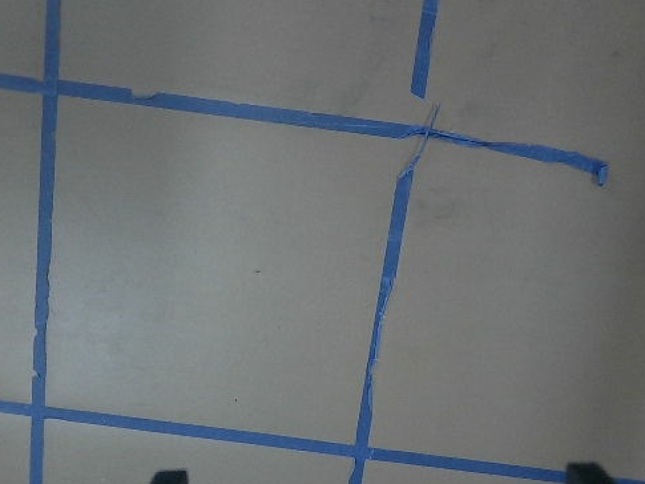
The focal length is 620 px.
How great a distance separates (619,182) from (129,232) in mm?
342

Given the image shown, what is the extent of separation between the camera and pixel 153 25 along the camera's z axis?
16.18 inches

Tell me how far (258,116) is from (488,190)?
16.5 centimetres

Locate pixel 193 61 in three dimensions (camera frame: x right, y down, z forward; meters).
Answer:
(-0.086, -0.120, 0.415)

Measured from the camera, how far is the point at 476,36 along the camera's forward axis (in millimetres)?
407

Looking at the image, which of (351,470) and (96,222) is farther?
(351,470)

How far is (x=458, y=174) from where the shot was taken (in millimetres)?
425

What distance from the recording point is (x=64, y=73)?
41.8cm

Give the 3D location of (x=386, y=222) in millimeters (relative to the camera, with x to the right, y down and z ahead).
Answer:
(45, -13, 432)

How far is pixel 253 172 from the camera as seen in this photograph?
1.403ft

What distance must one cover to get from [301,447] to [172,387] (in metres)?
0.107

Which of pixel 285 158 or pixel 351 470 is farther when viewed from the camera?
pixel 351 470

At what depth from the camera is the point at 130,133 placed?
0.425 metres

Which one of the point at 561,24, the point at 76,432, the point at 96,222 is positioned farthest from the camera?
the point at 76,432

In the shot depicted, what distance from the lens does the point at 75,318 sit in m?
0.451

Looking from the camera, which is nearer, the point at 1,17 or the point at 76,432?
the point at 1,17

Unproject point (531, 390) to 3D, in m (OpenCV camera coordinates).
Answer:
(0.154, 0.110, 0.453)

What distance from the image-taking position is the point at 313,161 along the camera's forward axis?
0.425 metres

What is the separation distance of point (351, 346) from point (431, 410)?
7.8 cm

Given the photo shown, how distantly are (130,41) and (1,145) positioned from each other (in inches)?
4.57

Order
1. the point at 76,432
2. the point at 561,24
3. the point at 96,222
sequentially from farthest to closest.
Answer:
the point at 76,432
the point at 96,222
the point at 561,24

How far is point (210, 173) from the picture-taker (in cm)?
42.9

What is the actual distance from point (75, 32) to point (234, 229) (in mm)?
167
